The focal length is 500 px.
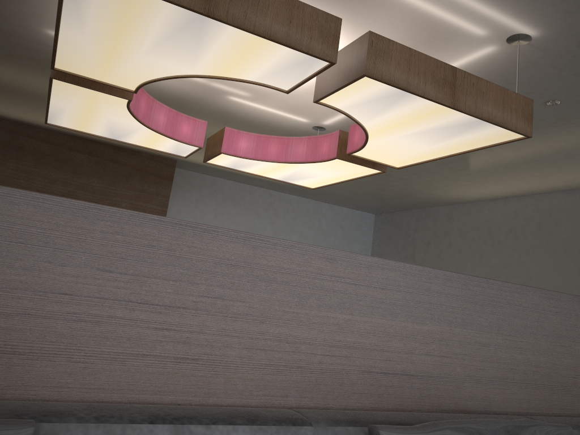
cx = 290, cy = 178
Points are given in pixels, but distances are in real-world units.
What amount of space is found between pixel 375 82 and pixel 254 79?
2.00ft

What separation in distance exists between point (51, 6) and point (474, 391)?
3312mm

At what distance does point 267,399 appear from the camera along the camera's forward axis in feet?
3.81

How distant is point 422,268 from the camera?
1.42m

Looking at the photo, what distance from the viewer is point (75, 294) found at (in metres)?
1.01

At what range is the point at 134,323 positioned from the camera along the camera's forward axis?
105 centimetres

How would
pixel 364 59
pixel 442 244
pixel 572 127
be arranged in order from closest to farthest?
pixel 364 59, pixel 572 127, pixel 442 244

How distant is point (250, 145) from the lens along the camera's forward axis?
13.5 feet

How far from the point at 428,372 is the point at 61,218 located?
3.37 ft

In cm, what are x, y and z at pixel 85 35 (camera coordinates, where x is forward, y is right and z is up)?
(232, -95, 66)

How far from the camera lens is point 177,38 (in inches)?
87.5

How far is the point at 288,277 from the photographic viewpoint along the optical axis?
123cm

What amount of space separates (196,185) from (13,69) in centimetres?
356

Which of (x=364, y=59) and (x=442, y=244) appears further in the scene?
(x=442, y=244)

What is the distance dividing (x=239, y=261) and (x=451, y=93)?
1760 millimetres

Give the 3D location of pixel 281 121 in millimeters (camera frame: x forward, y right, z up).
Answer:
(4913, -86, 555)

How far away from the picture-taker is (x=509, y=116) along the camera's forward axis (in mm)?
2708

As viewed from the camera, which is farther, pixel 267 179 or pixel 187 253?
pixel 267 179

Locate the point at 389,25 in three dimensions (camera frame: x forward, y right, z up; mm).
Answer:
(2981, 595, 907)

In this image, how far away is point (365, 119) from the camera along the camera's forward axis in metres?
2.87

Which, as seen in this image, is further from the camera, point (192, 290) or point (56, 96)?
point (56, 96)

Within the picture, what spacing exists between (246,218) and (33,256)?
7.08m

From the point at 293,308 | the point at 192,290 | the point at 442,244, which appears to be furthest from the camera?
the point at 442,244
